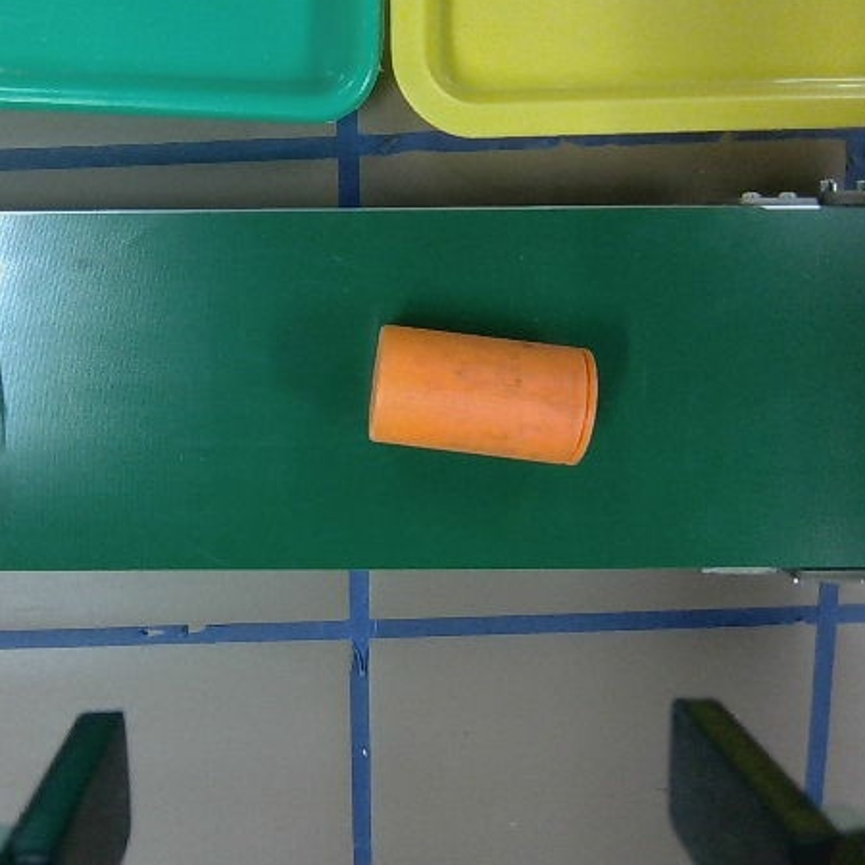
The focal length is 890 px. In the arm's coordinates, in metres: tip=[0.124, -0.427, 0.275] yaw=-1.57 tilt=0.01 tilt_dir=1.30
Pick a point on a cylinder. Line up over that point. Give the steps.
Cylinder: pixel (452, 393)
Where the gripper would land: (363, 488)
Error right in the image ~ 0.034 m
Error up in the image ~ 0.042 m
Image right, in the arm's axes = (cos(yaw), sin(yaw)) = (cos(-1.57), sin(-1.57)) = (0.001, -1.000)
Image up, in the arm's axes = (-sin(yaw), cos(yaw)) = (1.000, 0.001)
Move = error right * image right + error up * image up = 0.034 * (0.001, -1.000) + 0.042 * (1.000, 0.001) = (0.042, -0.034) m
New position = tip + move = (0.124, -0.427) + (0.042, -0.034) = (0.166, -0.461) m
Length of the move = sqrt(0.042**2 + (-0.034)**2) = 0.054 m
Lined up before the move (within 0.02 m)? 0.054 >= 0.02, so no
